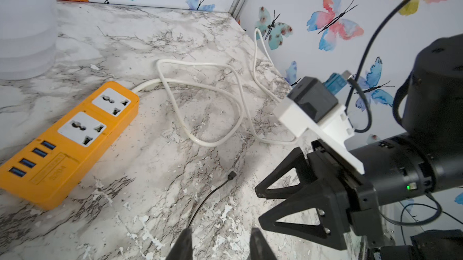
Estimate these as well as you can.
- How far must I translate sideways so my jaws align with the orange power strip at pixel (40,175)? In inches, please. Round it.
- Left: 7 inches.
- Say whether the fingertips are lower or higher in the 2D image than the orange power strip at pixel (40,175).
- Lower.
